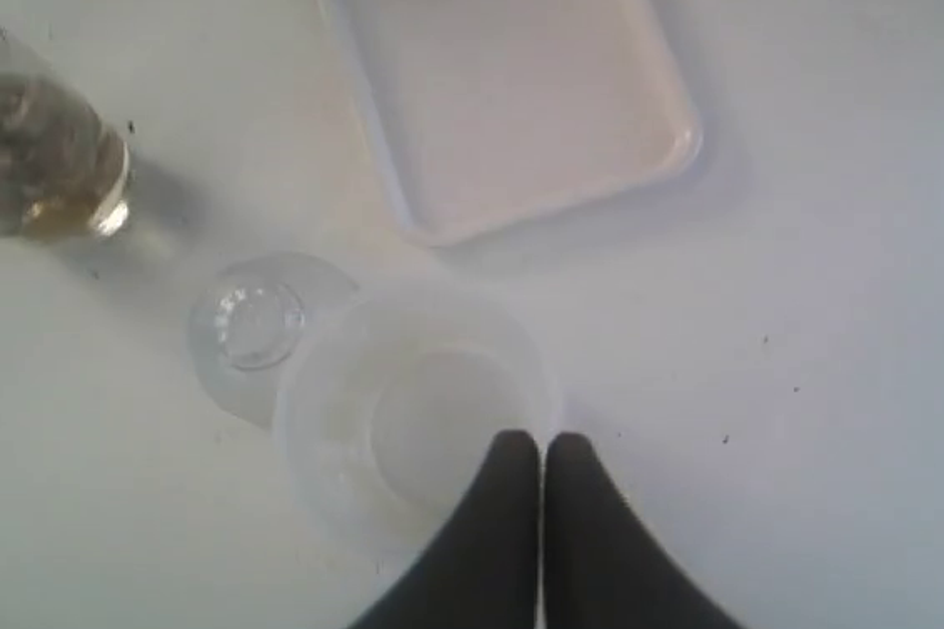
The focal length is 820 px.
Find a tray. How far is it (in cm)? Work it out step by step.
Position in the image: (521, 92)
Endpoints: (357, 99), (650, 2)
Size in pixels = √((650 − 357)² + (99 − 2)²) = 309 px
True size ≈ 16.9 cm
Distance from the camera = focal length × true size ÷ size in pixels = 820 × 16.9 ÷ 309 = 44.8 cm
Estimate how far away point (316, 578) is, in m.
0.398
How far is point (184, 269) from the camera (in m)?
0.434
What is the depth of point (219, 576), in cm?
39.9
